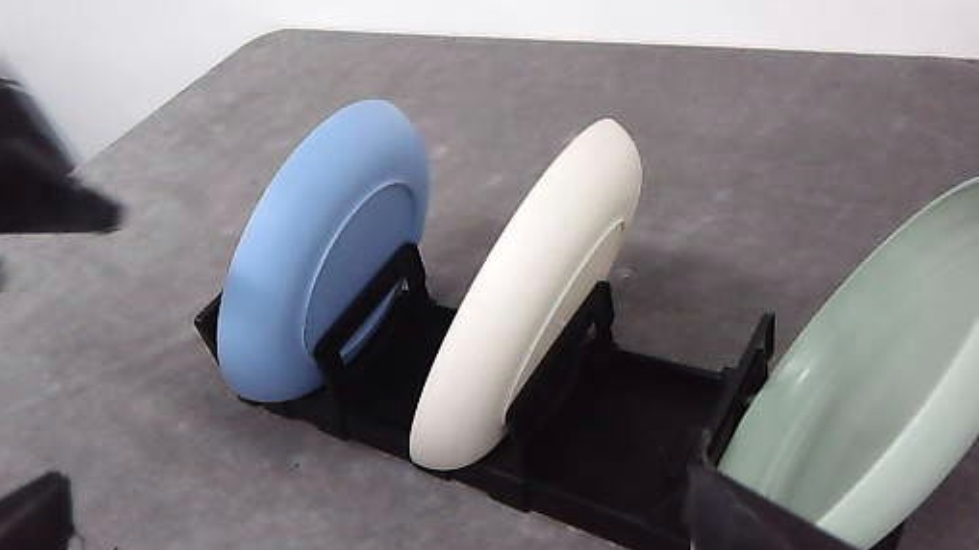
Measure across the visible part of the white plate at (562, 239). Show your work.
Real size ≈ 17.6 cm
Edges: (418, 462), (628, 140)
Size in pixels = √((628 - 418)² + (462 - 140)²) = 384 px
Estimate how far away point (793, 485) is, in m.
0.401
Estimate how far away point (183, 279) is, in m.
0.746
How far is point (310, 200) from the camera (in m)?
0.447
